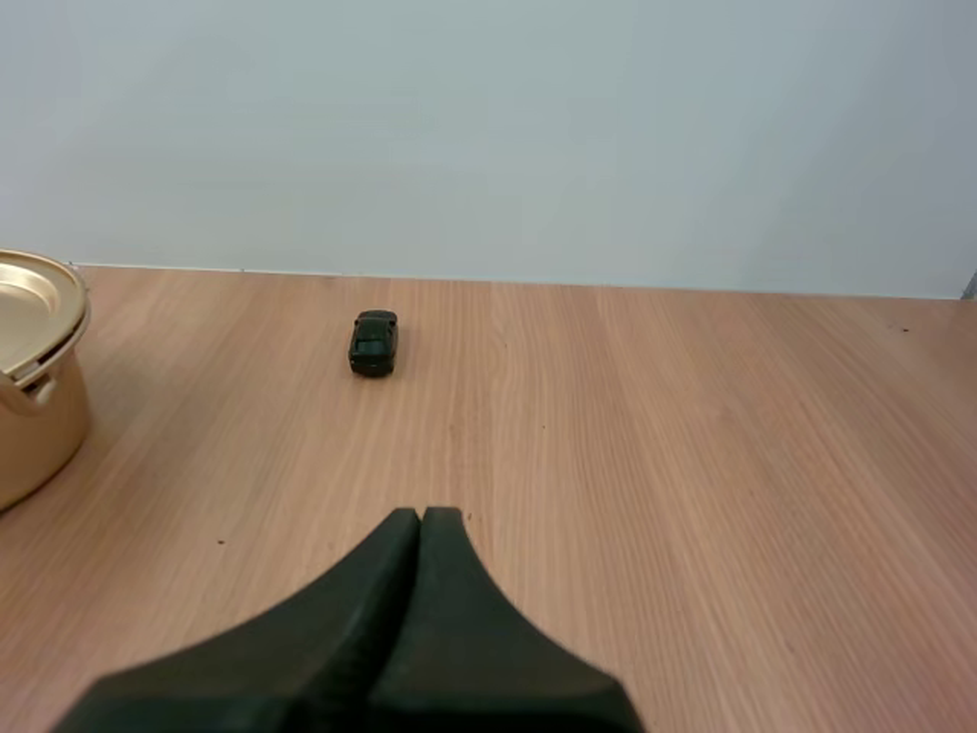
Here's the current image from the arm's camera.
Suppose a robot must pull the lid, not push it, so it ends up further off-centre in the image. Which side of the lid should the gripper hold, left or right?
left
If you ran np.fliplr on the photo, which side would the lid appear on, left or right?
right
